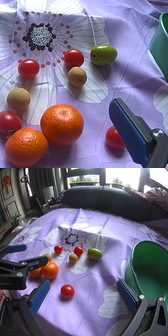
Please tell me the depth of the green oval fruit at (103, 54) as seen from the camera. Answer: 0.230 m
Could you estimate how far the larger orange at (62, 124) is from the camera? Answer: 0.146 m
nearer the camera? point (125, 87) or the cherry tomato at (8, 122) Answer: The cherry tomato at (8, 122)
